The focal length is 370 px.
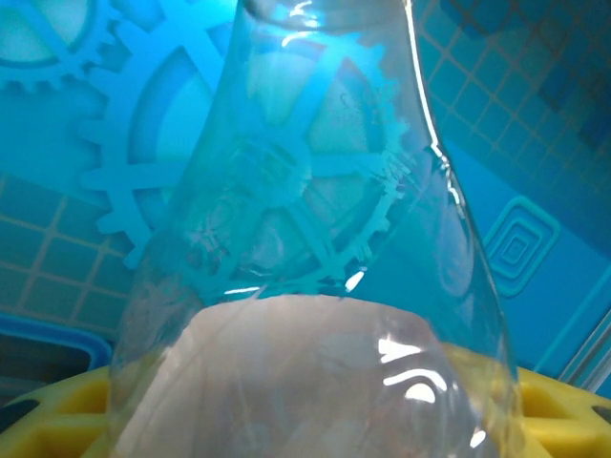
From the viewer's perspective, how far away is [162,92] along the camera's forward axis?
0.268 meters

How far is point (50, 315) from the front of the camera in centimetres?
29.4

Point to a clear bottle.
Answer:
[314,239]

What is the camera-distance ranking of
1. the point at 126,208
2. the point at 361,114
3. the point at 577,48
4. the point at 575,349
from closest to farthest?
1. the point at 126,208
2. the point at 361,114
3. the point at 577,48
4. the point at 575,349

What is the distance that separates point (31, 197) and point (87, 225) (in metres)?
0.040

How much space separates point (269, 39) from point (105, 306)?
25.3 cm

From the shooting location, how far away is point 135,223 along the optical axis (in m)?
0.293

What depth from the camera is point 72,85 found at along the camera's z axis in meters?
0.248

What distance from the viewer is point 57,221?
27.3 cm

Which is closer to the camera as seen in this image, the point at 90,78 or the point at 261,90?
the point at 90,78

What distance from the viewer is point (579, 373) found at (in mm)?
582

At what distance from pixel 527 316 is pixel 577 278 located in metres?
0.093

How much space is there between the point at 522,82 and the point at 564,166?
0.131 meters

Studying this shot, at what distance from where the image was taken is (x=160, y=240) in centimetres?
30.4

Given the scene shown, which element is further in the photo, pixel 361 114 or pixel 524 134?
pixel 524 134

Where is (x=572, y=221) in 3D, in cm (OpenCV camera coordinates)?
(34.7, -0.9, 47.8)

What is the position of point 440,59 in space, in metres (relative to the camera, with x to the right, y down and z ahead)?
(0.123, -0.154, 0.335)

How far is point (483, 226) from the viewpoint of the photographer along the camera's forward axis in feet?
1.405
